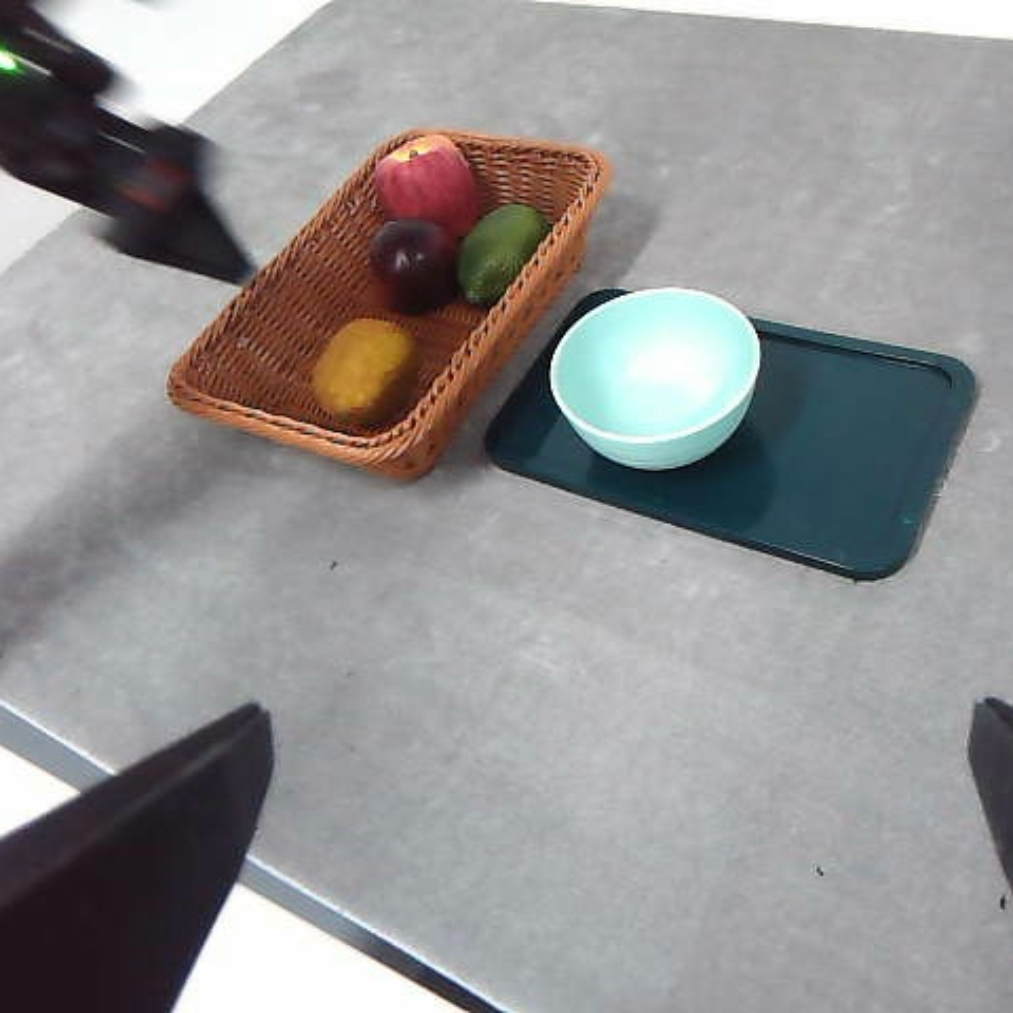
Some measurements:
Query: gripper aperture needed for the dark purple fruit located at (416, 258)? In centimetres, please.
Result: 5.3
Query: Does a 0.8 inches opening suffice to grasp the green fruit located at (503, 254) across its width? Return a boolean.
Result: False
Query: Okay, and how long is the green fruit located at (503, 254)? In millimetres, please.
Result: 75
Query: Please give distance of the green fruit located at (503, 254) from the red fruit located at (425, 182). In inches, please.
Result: 3.6
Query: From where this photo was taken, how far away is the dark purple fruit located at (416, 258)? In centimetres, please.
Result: 63.1
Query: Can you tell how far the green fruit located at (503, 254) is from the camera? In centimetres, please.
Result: 62.5
